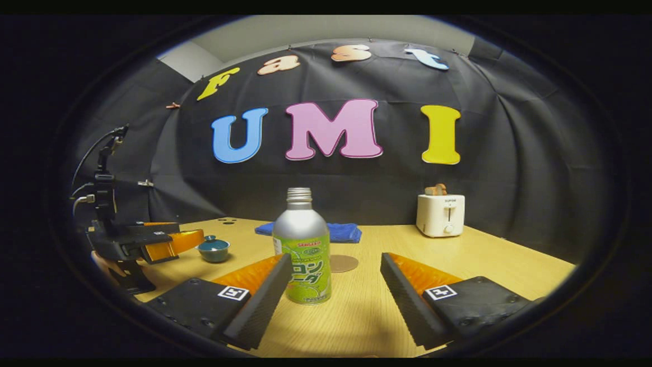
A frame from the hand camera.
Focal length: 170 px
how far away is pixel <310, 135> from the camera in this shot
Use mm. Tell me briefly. Close to 611 millimetres.
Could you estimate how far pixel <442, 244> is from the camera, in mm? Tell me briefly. Roughly 354 millimetres.
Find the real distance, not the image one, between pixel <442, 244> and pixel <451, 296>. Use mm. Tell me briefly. Roughly 419 millimetres.
